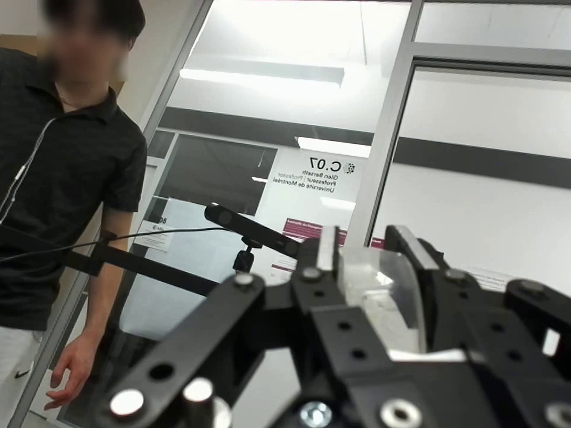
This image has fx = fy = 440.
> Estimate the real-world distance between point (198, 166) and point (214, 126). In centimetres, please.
27.9 cm
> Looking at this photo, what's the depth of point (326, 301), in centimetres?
11.7 cm
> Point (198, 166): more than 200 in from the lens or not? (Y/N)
N
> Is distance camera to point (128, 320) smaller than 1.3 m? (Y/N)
N
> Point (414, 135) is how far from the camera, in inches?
81.3 in
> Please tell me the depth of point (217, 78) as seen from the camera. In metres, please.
2.833 m
